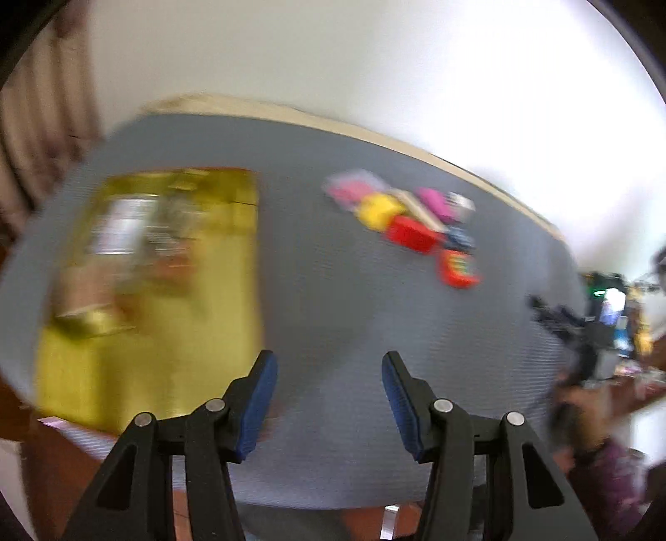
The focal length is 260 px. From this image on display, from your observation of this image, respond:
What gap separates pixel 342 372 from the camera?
0.204m

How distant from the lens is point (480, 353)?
24.4cm

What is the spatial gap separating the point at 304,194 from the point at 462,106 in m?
0.387

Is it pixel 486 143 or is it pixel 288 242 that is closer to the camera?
pixel 288 242

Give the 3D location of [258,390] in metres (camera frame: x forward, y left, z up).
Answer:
(0.086, 0.026, -0.039)

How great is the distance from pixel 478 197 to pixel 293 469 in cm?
52.6

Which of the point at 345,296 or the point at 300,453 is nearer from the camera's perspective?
the point at 300,453

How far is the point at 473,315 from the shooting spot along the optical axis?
0.268 m

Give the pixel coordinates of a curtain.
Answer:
[37, 124]

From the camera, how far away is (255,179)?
29.4 cm

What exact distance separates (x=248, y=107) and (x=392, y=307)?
0.453m

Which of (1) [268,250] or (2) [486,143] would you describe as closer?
(1) [268,250]

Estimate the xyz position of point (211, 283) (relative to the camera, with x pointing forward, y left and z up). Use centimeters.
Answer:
(21.2, 10.6, 0.1)

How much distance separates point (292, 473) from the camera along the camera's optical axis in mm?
153

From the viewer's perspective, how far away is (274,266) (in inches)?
9.42

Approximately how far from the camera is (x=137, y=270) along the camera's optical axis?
0.177 meters

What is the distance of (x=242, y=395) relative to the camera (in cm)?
8.0

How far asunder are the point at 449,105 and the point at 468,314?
1.340ft
